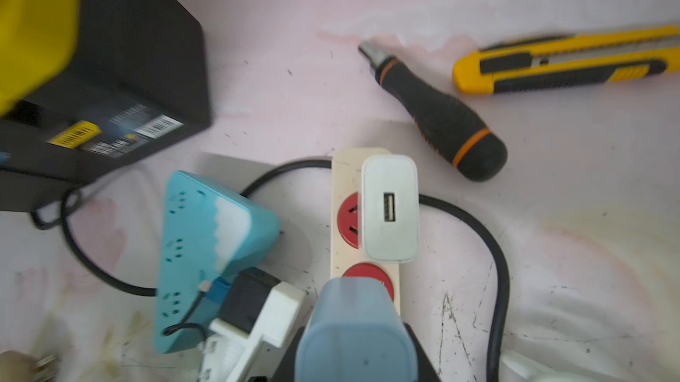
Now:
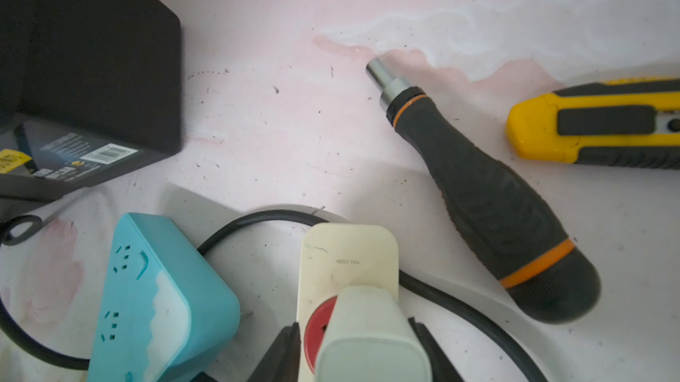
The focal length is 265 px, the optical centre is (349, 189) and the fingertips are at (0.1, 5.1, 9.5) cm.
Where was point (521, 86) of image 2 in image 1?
[461, 53]
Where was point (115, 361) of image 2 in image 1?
[184, 269]
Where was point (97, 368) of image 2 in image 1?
[167, 282]
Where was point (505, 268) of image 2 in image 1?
[453, 150]
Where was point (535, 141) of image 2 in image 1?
[469, 81]
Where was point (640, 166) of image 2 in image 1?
[528, 90]
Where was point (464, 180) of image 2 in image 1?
[427, 105]
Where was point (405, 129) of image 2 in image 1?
[388, 83]
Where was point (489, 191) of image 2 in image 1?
[442, 106]
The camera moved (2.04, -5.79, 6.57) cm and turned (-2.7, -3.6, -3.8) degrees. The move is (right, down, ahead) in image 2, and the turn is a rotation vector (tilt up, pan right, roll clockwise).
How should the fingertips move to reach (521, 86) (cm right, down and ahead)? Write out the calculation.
Same point in image 1: (461, 53)
Lens distortion: small, but non-square pixels can throw off triangulation
Estimated depth ≈ 14.5 cm
Right of the camera ≈ 9.4 cm
Down from the camera ≈ -5.3 cm
Offset = (right, down, depth) - fingertips = (9.4, -5.3, 14.5) - (0.1, 5.1, 9.5) = (9.3, -10.4, 5.0) cm
Between the fingers? no
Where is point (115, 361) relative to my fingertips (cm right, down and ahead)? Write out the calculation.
Same point in image 1: (184, 269)
Lens distortion: small
Corrected for the turn = (184, 269) rotated by (2.7, 3.6, 3.8) degrees = (204, 243)
Disparity in y = 243 - 361 = -118 px
Pixels from centre = 243 - 189 = 54 px
Depth = (focal length · move down - pixels from centre · move ahead) / disparity = (265 · (-5.79) - 54 · 6.57) / (-118) = (-1534.35 - 354.78) / (-118) = -1889.13 / (-118) = 16.0 cm
Right of the camera ≈ -14.2 cm
Down from the camera ≈ 9.8 cm
Offset = (right, down, depth) - fingertips = (-14.2, 9.8, 16.0) - (0.1, 5.1, 9.5) = (-14.3, 4.7, 6.5) cm
Between the fingers? no
